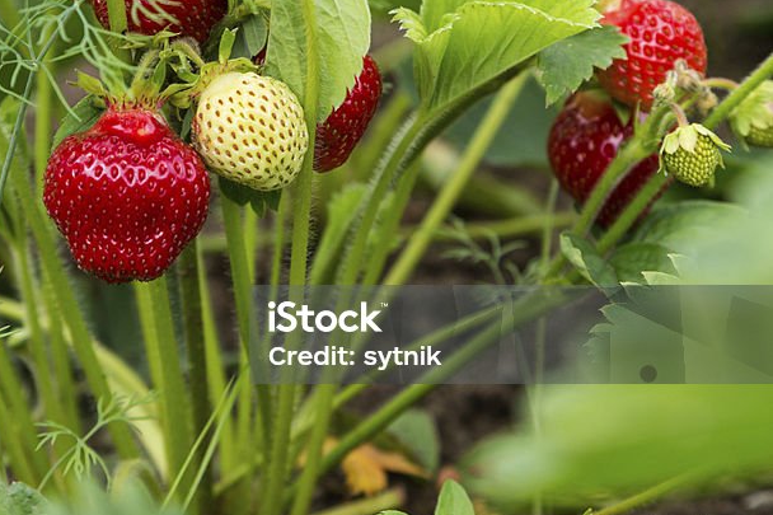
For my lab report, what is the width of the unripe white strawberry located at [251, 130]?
0.022 meters
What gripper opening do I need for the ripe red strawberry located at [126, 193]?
0.034 meters
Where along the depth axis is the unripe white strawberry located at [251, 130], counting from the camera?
0.401 meters
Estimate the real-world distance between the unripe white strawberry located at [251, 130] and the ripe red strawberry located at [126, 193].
0.029 meters
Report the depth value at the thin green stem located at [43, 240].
0.474 meters
